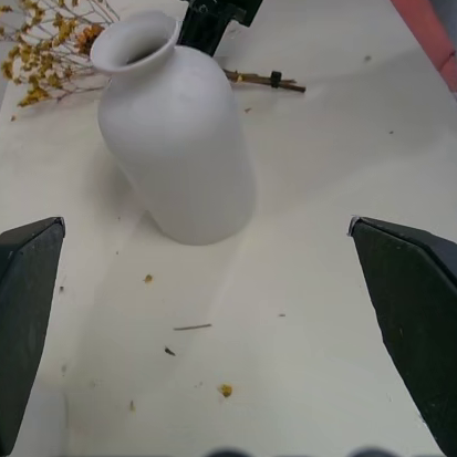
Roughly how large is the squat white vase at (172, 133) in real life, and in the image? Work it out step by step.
Physical size ≈ 14.7 cm
Edges: (137, 14), (206, 244)
Apparent size = sqrt((206 - 137)^2 + (244 - 14)^2) = 240 px
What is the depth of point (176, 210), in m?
0.267
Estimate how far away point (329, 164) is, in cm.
29.6
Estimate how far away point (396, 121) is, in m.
0.297
